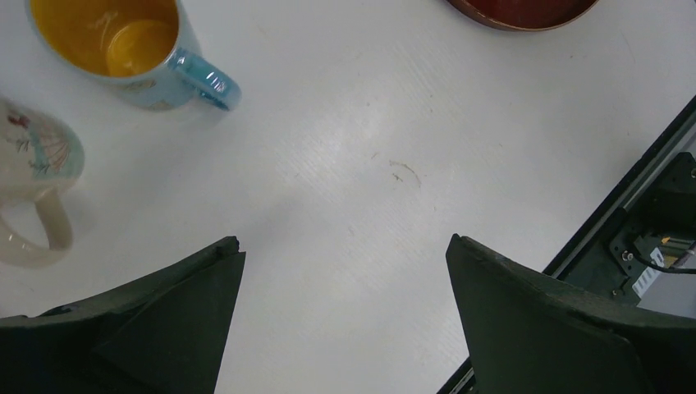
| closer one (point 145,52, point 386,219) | Point 145,52 |
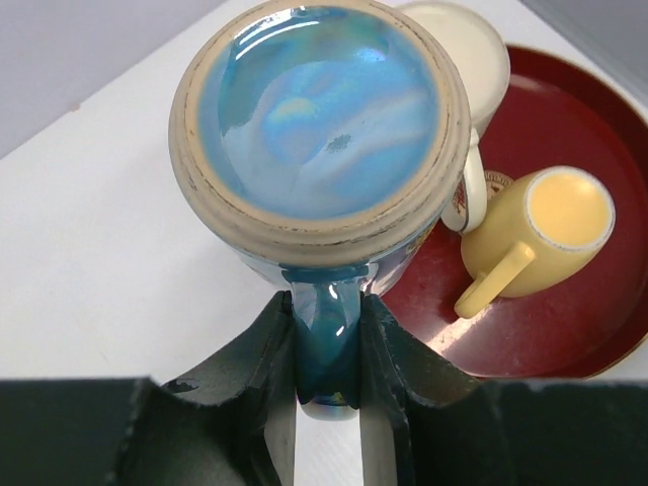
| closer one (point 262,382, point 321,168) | Point 262,382 |
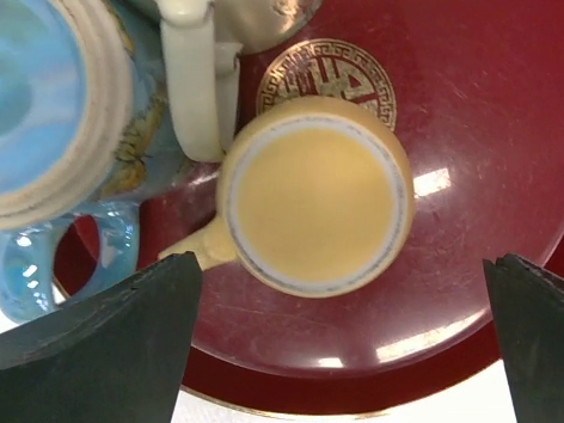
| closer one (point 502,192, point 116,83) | Point 116,83 |
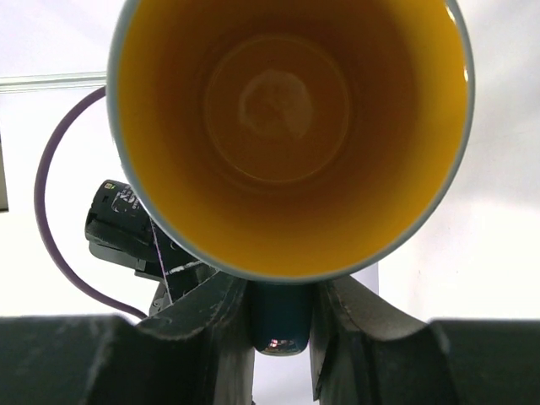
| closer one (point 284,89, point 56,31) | Point 284,89 |
